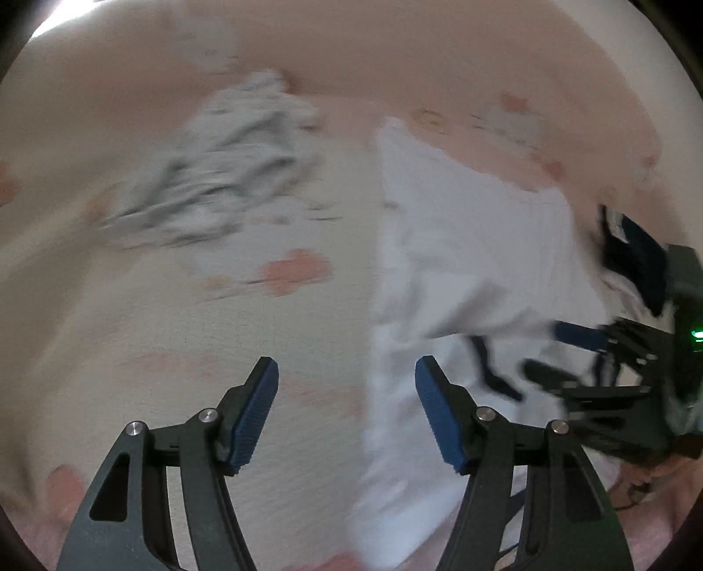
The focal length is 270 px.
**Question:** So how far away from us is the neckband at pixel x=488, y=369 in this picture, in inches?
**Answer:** It's about 7.2 inches away.

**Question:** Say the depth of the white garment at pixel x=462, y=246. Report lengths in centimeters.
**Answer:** Its depth is about 23.9 centimeters.

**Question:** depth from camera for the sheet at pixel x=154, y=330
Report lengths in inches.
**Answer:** The depth is 5.8 inches.

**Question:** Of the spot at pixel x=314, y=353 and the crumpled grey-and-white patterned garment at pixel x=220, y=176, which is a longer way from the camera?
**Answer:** That's the crumpled grey-and-white patterned garment at pixel x=220, y=176.

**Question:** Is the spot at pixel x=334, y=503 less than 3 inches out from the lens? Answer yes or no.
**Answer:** no

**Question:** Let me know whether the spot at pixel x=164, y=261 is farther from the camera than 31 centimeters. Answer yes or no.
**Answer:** no

